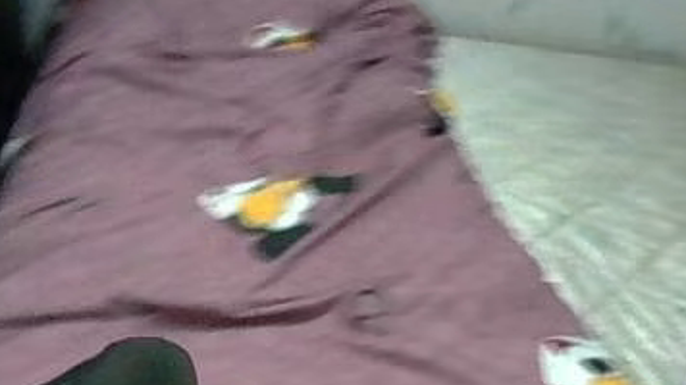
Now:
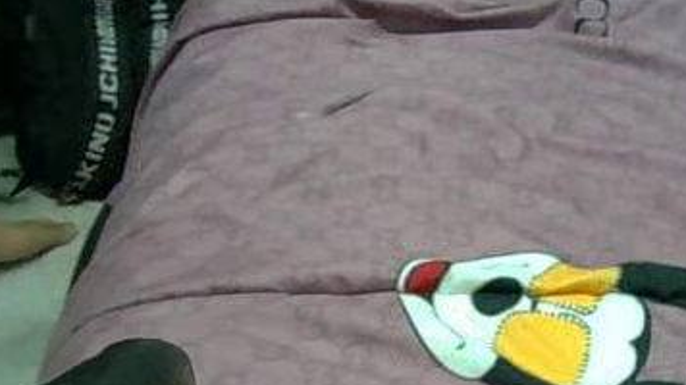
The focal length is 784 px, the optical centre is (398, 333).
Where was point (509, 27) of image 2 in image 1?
[291, 323]
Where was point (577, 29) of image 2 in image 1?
[357, 326]
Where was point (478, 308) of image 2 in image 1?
out of view
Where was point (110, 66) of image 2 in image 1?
out of view
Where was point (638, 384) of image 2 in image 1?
out of view
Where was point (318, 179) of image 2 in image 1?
out of view
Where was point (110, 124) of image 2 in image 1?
out of view
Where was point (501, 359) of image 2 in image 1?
out of view
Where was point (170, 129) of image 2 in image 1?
out of view
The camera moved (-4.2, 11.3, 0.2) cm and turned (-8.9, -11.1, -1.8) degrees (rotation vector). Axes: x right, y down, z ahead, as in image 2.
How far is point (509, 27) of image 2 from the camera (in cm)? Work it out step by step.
In image 1: (291, 323)
Lens distortion: small
With the camera's turn undone = (291, 323) rotated by (8.9, 11.1, 1.8) degrees = (446, 199)
Shift in y = 199 - 27 = 172 px
Pixels from centre = 199 - 333 = -134 px
Depth = (focal length * move down - pixels from centre * move ahead) / shift = (784 * 11.3 - (-134) * 0.2) / 172 = (8859.2 - (-26.8)) / 172 = 8886 / 172 = 51.7 cm
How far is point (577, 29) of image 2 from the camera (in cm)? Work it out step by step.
In image 1: (357, 326)
Lens distortion: small
With the camera's turn undone = (357, 326) rotated by (8.9, 11.1, 1.8) degrees = (513, 203)
Shift in y = 203 - 29 = 174 px
Pixels from centre = 203 - 333 = -130 px
Depth = (focal length * move down - pixels from centre * move ahead) / shift = (784 * 11.3 - (-130) * 0.2) / 174 = (8859.2 - (-26)) / 174 = 8885.2 / 174 = 51.1 cm
